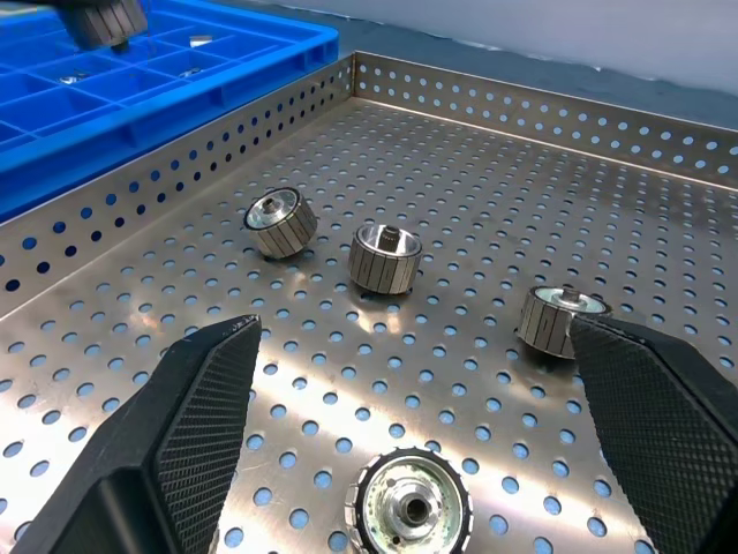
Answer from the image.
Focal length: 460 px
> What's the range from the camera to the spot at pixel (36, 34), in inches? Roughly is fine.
about 17 in
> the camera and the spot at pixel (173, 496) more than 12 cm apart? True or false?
false
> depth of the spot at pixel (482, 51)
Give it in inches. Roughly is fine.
about 23 in
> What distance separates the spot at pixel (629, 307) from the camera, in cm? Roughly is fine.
about 25 cm
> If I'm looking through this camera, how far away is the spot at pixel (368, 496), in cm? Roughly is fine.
about 14 cm
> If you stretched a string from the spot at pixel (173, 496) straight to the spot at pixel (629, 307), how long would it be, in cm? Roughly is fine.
about 26 cm
